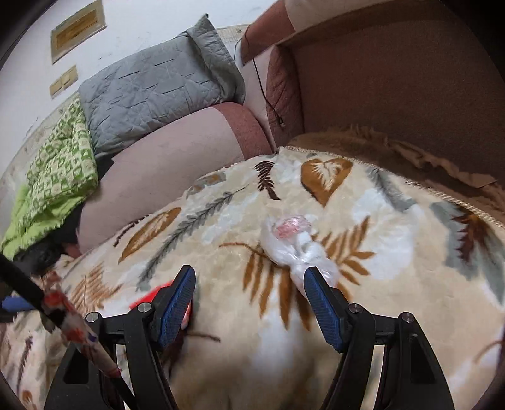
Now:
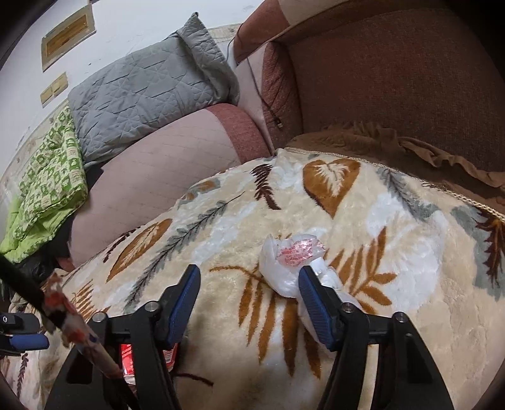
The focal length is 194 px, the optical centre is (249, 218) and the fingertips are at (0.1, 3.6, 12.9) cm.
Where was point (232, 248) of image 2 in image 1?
[237, 228]
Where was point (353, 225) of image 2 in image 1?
[341, 213]
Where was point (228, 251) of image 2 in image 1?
[235, 231]
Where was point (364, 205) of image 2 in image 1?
[352, 197]
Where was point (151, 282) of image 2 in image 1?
[164, 261]
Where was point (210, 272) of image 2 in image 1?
[219, 247]
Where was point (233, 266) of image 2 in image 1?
[239, 243]
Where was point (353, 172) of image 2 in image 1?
[345, 170]
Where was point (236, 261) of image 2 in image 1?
[241, 239]
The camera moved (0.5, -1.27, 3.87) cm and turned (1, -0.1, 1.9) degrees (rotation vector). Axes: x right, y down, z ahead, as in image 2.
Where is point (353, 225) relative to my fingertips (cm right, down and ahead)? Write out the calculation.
Match in image 1: (341, 213)
Lens distortion: too large to triangulate
Depth by eye ≈ 17.7 cm
Right of the camera ≈ 10.7 cm
Down from the camera ≈ 0.7 cm
Offset = (right, down, depth) − fingertips = (10.7, 0.7, 17.7) − (0.1, 3.6, 12.9) = (10.6, -2.9, 4.8) cm
Between the fingers? no
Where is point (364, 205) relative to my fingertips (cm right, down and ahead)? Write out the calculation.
Match in image 1: (352, 197)
Lens distortion: too large to triangulate
Depth by eye ≈ 19.4 cm
Right of the camera ≈ 13.2 cm
Down from the camera ≈ -1.5 cm
Offset = (right, down, depth) − fingertips = (13.2, -1.5, 19.4) − (0.1, 3.6, 12.9) = (13.1, -5.1, 6.5) cm
Between the fingers? no
